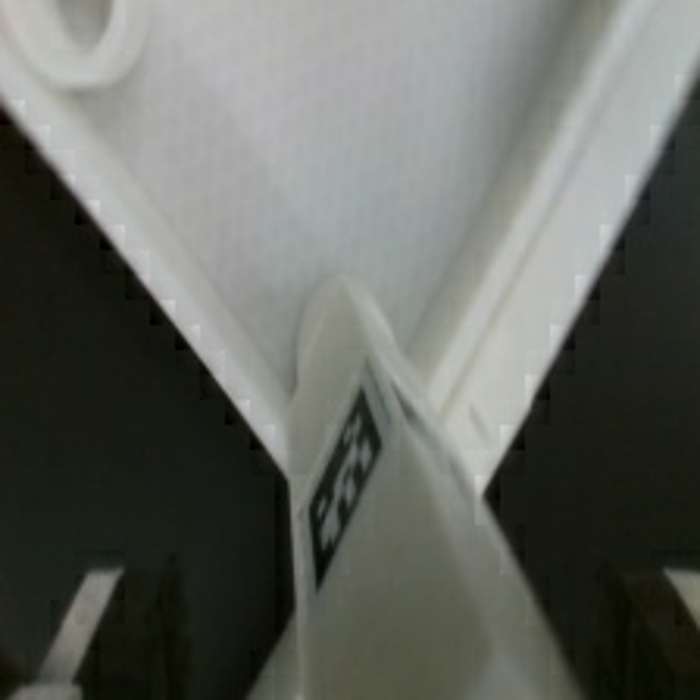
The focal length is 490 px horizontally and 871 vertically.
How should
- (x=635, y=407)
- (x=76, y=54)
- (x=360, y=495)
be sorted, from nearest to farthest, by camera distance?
(x=360, y=495) → (x=76, y=54) → (x=635, y=407)

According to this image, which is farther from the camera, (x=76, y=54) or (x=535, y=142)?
(x=535, y=142)

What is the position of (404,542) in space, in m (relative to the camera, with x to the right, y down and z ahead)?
(0.008, 0.017, 0.076)

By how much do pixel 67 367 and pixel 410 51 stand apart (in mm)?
132

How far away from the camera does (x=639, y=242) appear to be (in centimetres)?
19.8

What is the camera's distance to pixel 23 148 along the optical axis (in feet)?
0.514

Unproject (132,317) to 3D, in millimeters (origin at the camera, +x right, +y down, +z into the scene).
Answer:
(-76, -5, 170)

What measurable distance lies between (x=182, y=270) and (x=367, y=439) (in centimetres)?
8.3

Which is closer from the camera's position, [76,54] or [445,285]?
[76,54]

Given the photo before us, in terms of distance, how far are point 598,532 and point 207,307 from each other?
174mm

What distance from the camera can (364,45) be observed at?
16.6 cm

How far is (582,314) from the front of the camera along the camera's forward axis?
0.199 m

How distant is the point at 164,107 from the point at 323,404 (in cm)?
9.1

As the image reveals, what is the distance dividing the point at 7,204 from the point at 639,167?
204mm

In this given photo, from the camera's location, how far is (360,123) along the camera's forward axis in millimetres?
170

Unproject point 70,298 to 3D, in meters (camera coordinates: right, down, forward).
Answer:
(-0.095, -0.009, 0.166)

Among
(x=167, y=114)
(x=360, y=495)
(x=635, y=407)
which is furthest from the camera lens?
(x=635, y=407)

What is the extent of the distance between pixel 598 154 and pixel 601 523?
102 mm

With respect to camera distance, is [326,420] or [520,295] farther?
[520,295]

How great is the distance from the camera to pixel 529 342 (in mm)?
165

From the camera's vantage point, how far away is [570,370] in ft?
0.664

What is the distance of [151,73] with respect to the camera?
157 millimetres

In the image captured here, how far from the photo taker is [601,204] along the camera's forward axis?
0.528ft
